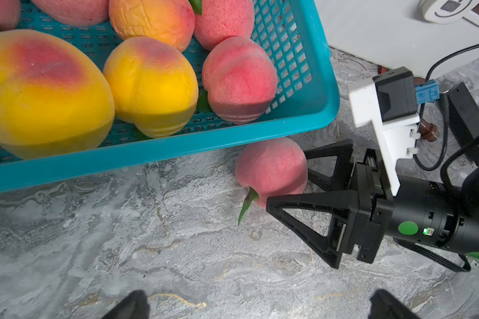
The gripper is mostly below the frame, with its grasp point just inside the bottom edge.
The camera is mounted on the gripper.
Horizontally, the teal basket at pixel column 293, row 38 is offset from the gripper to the right.
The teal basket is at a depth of 243 mm.
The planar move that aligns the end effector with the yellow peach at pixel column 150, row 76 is 87 mm left and 66 mm up.
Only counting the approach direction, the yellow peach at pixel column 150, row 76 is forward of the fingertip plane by 137 mm.
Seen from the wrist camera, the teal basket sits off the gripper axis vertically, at 93 mm up.
